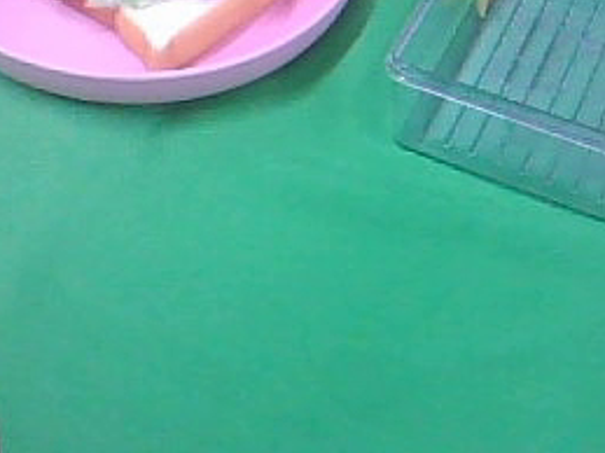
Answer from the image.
Prompt: how far between the surface at (19, 96) and the surface at (517, 138)
Answer in mm. Leave out the unit.
Response: 204

Prompt: how far between the surface at (536, 416) and the surface at (162, 241)
Answer in mm. Leave out the unit.
Response: 150

Prompt: how far between the surface at (330, 442) and the surface at (26, 430)
Answer in mm. Leave out the unit.
Response: 101

Prompt: Guess how far the surface at (330, 442) is from the lens. Answer in mm. Leave out the unit.
Response: 393

Prompt: How far into the scene is the surface at (517, 138), counting from the camera? Answer in mm. Leave out the unit.
Response: 448

Prompt: From where this photo was taken, how far away is the surface at (19, 96)? Answer in mm. Leave out the unit.
Response: 484

Prompt: Camera distance of the surface at (36, 171)? Answer in mm. Leave out the unit.
Response: 460

